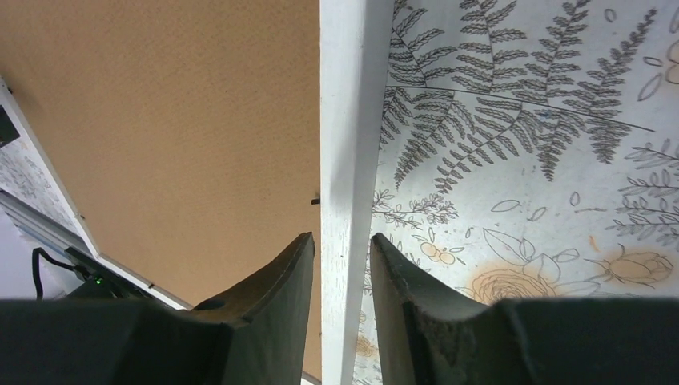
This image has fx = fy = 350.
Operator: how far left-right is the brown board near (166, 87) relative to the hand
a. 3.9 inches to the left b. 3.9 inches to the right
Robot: a.
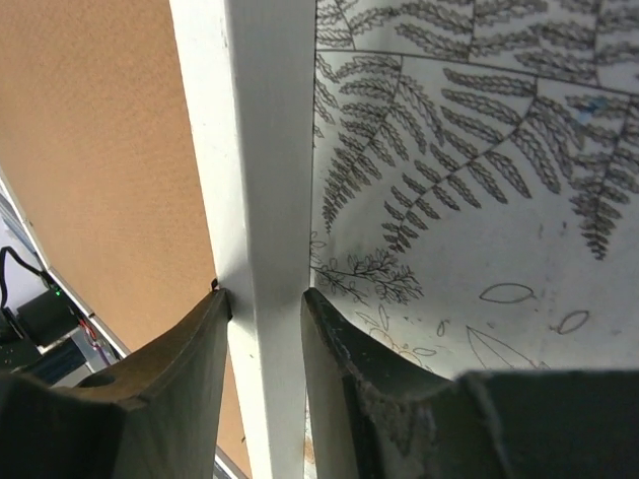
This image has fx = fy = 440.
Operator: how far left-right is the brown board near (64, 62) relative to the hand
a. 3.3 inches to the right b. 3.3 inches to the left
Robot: b.
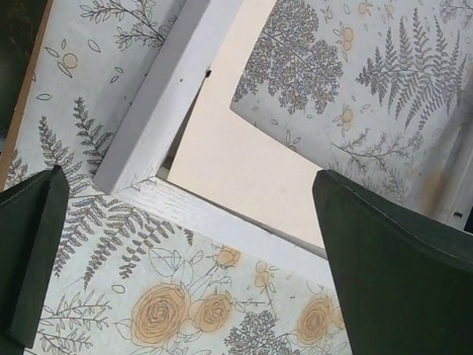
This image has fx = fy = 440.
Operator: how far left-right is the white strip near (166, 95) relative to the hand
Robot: 0.5 inches to the left
